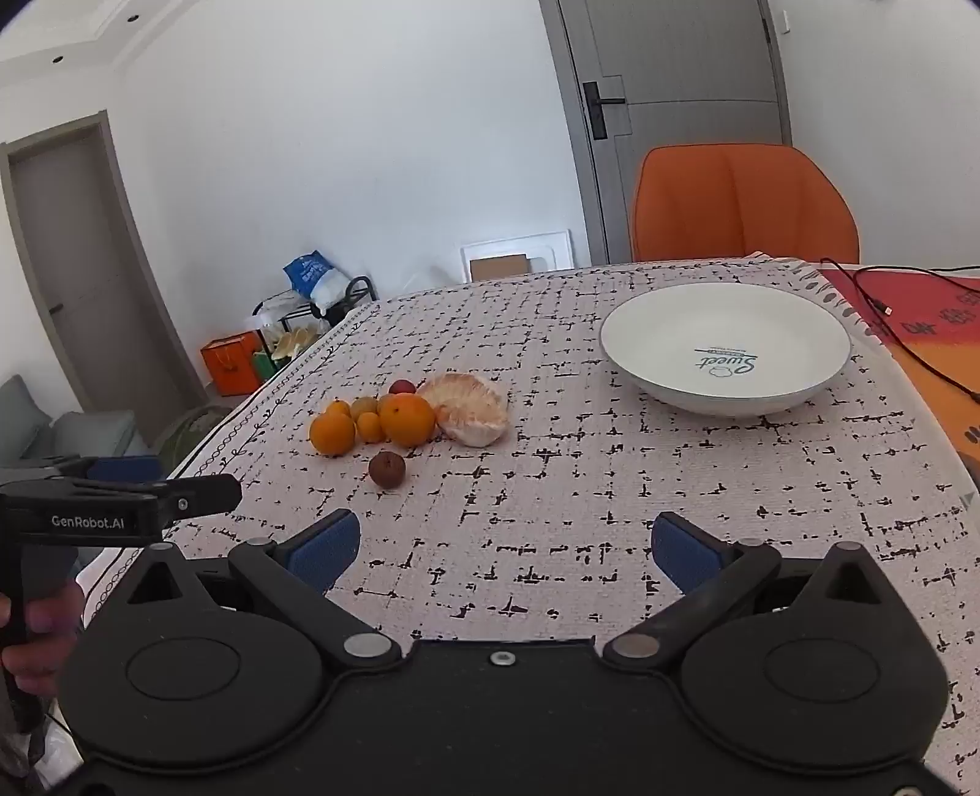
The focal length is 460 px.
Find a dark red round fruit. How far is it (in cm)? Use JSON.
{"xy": [386, 468], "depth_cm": 30.3}
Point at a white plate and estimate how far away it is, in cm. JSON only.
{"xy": [729, 349], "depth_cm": 35.8}
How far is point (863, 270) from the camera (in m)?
0.471
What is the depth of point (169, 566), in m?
0.065
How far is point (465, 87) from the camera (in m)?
1.474
